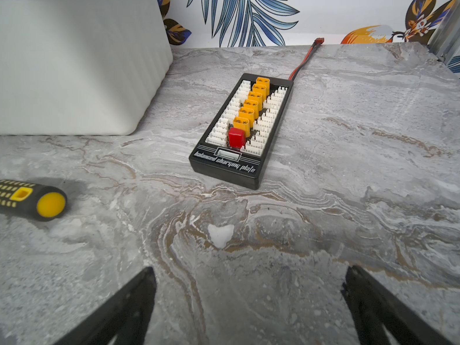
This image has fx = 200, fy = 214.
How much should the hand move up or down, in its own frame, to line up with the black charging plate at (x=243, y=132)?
Up 1.3 inches.
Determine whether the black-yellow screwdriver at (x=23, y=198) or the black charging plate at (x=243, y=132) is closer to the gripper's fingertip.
The black charging plate.
